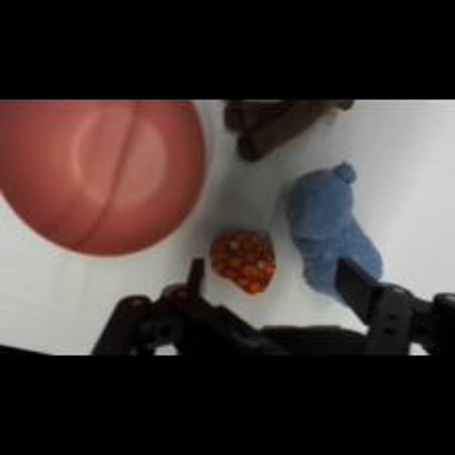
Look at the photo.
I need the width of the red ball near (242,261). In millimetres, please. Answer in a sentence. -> Width-wise, the red ball near (242,261) comes in at 70 millimetres.
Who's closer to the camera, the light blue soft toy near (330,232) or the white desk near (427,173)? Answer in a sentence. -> Comparing the light blue soft toy near (330,232) with the white desk near (427,173), the nearer to the camera is the light blue soft toy.
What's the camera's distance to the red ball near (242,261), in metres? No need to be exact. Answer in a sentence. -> In camera coordinates, the red ball near (242,261) has a depth of 0.24 metres.
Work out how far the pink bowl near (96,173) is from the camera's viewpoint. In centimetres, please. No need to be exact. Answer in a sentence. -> The range from the camera to the pink bowl near (96,173) is 26 centimetres.
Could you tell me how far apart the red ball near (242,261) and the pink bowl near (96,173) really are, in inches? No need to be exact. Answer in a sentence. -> The segment joining the red ball near (242,261) and the pink bowl near (96,173) has a length of 7 inches.
